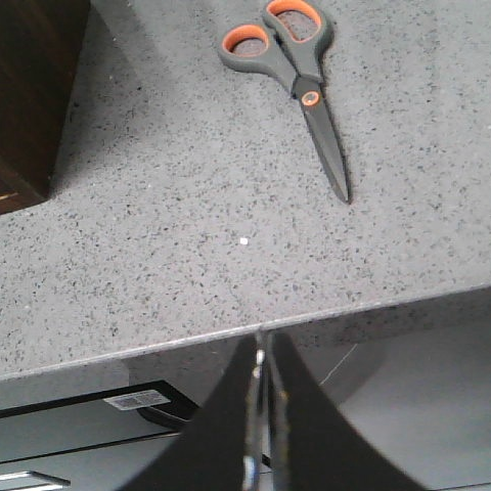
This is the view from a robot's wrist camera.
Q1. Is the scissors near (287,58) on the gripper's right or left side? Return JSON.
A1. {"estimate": "right"}

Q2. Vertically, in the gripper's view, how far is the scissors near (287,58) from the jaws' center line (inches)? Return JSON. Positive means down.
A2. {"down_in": -2.5}

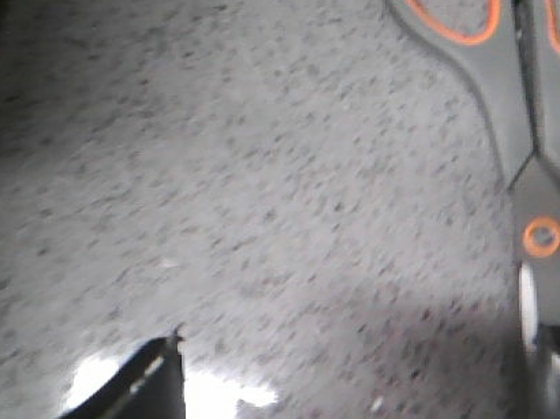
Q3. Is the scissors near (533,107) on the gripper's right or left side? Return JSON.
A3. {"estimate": "right"}

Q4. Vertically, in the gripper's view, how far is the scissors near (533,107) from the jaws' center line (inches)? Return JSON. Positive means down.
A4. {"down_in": -1.0}

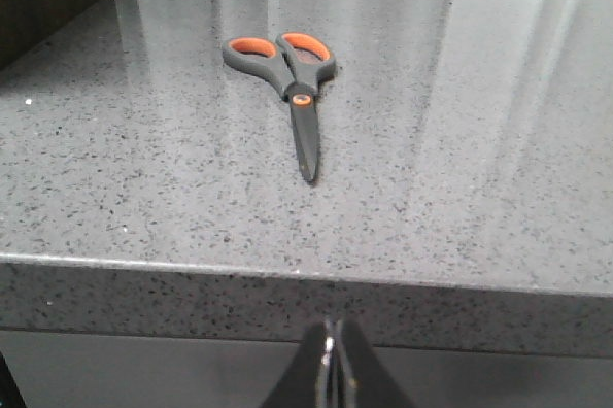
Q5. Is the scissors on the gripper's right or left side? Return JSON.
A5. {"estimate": "left"}

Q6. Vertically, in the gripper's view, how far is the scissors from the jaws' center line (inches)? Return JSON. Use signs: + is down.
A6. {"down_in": -2.0}

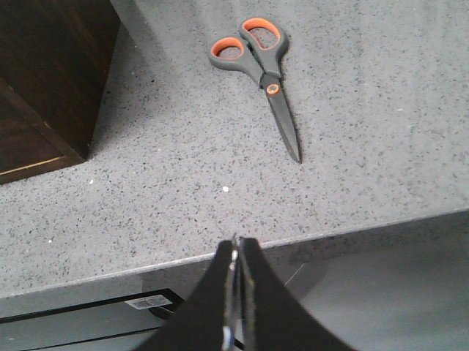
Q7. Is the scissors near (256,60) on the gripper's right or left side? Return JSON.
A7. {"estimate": "right"}

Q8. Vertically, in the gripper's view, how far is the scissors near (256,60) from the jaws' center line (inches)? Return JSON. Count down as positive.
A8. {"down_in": -1.8}

